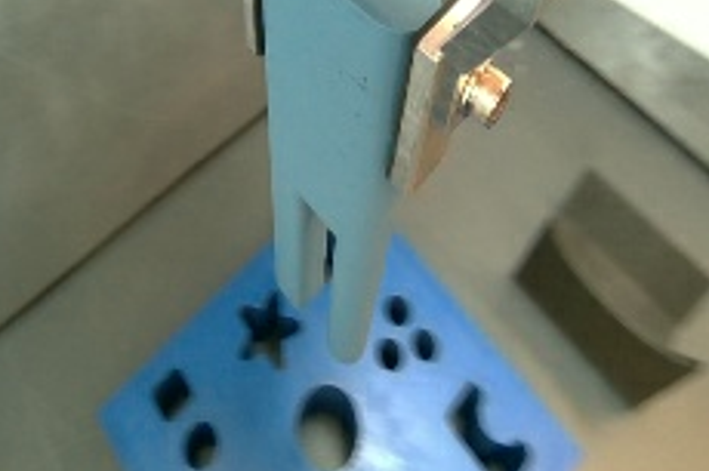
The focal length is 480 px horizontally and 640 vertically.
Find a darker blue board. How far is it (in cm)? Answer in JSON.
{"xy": [467, 466], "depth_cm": 30.8}
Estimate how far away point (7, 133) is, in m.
0.359
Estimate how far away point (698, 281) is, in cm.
40.6
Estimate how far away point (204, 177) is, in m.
0.455
